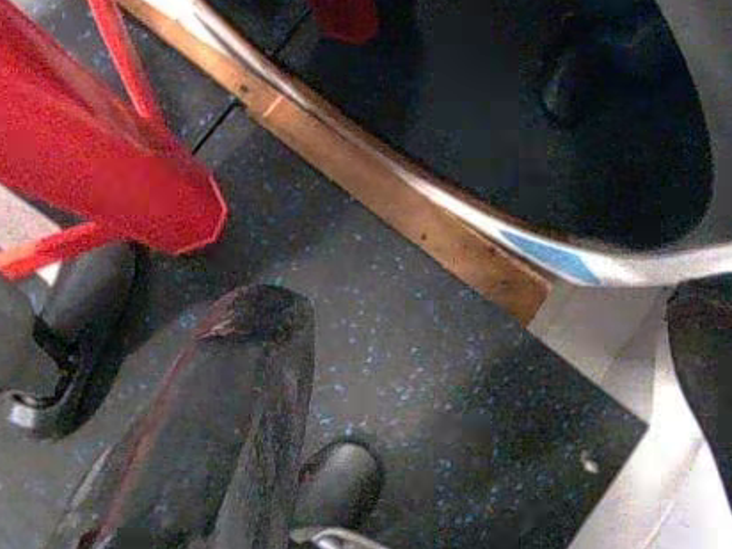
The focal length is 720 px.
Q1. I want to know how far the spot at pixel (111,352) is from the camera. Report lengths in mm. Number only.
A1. 666

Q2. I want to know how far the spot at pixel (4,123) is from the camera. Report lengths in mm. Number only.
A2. 371

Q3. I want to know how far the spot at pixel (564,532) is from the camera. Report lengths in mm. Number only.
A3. 656

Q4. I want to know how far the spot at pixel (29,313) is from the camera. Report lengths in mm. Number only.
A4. 485

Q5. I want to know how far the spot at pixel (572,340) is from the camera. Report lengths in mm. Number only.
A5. 846

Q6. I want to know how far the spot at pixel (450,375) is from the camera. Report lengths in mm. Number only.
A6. 662

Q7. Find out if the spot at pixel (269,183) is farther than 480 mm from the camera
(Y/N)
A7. Y.

